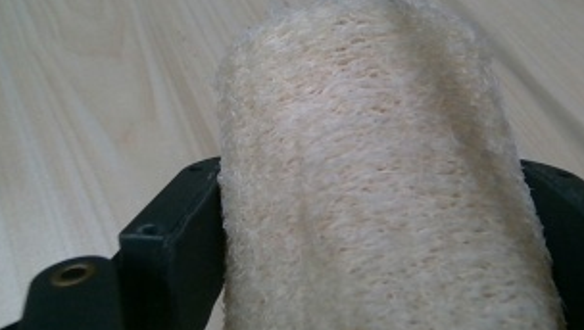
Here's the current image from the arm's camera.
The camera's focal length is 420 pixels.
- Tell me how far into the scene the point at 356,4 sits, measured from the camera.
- 7.6 centimeters.
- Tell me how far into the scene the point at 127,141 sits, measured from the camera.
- 19.4 centimeters.
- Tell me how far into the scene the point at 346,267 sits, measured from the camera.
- 6.3 centimeters.
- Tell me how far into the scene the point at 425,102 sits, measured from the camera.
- 7.0 centimeters.
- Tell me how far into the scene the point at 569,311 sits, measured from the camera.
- 7.2 centimeters.
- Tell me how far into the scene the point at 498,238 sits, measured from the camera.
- 6.4 centimeters.
